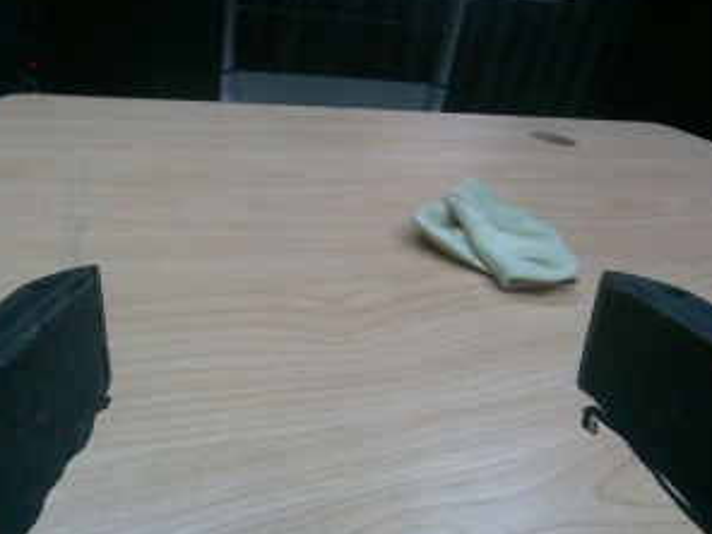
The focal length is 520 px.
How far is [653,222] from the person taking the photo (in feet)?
1.36

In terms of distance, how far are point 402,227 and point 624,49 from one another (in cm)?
191.8

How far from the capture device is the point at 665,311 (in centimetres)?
7.9

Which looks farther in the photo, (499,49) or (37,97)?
(499,49)

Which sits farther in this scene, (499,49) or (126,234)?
(499,49)

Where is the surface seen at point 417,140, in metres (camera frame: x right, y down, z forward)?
(0.058, -0.121, 0.515)

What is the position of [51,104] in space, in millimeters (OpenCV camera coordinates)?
(-276, -148, 446)

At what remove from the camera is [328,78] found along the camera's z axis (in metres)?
1.73

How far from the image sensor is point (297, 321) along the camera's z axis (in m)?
0.23

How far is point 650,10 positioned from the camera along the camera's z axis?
1.77 metres

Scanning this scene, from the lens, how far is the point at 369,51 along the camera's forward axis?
70.34 inches

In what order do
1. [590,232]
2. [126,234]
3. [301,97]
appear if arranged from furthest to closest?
1. [301,97]
2. [590,232]
3. [126,234]

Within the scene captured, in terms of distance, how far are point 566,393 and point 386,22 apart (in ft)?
5.72

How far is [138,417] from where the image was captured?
0.17 meters

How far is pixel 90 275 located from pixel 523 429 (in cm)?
17.0

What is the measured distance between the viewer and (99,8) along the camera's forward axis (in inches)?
54.02

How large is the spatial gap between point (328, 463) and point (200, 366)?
0.204ft

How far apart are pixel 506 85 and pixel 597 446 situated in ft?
6.60

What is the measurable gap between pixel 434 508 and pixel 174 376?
0.10 m

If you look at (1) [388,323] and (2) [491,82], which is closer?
(1) [388,323]

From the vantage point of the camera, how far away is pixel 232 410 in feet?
0.59

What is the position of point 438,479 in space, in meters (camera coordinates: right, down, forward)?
(0.027, 0.069, 0.172)

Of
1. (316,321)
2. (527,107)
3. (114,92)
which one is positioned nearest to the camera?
(316,321)
